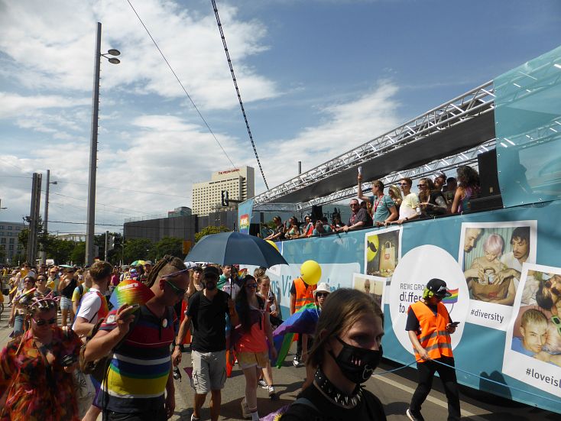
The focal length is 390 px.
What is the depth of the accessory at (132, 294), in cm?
203.0
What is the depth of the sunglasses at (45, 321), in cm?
253.0
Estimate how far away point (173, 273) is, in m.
2.025
